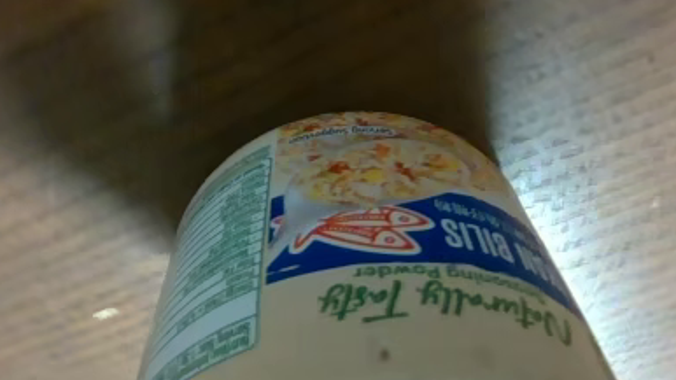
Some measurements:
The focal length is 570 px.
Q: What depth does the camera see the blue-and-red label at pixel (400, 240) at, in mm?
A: 71
